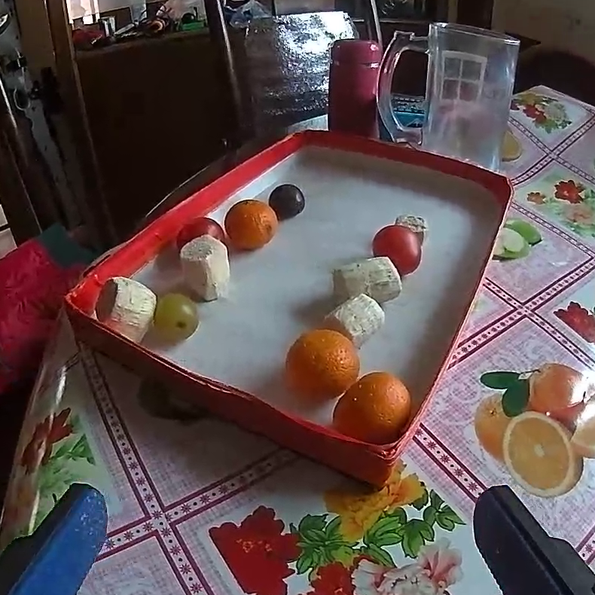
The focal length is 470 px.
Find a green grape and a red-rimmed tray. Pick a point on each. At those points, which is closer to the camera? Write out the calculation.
Green grape: pixel (177, 318), depth ~ 24.5 cm
Red-rimmed tray: pixel (357, 183), depth ~ 38.3 cm
Comparison: 24.5 < 38.3
Answer: green grape
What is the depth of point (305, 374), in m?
0.21
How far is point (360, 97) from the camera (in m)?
0.51
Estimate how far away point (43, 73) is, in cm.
91.9
